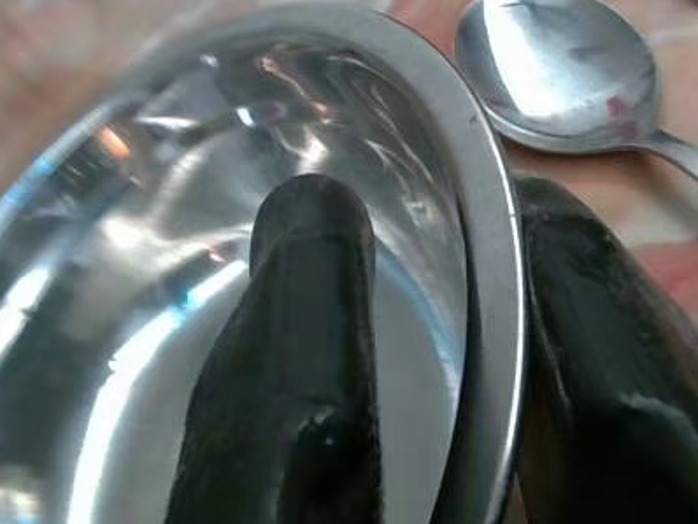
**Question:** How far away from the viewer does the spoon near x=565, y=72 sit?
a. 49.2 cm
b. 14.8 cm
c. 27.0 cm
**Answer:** b

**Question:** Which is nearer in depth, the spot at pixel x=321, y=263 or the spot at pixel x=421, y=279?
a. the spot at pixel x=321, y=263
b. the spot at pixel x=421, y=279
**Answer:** a

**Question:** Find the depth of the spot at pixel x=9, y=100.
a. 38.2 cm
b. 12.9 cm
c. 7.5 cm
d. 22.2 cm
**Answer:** a

